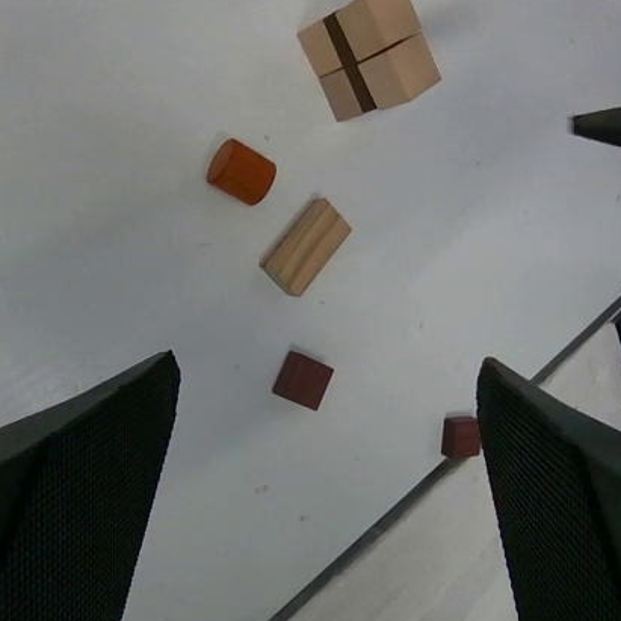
1. How wide does the hand have to open to take the tan block located at <401, 73>, in cm? Just the number.
2.9
2. I'm curious how wide the reddish-brown block located at <304, 378> is. Give it in cm. Just the number.
3.1
3. From end to end, how long is the tan block located at <401, 73>, in cm? Just the number.
4.0
4. For the log: distance between the tan block located at <401, 73> and the reddish-brown block located at <304, 378>, in cm? Just the number.
19.4
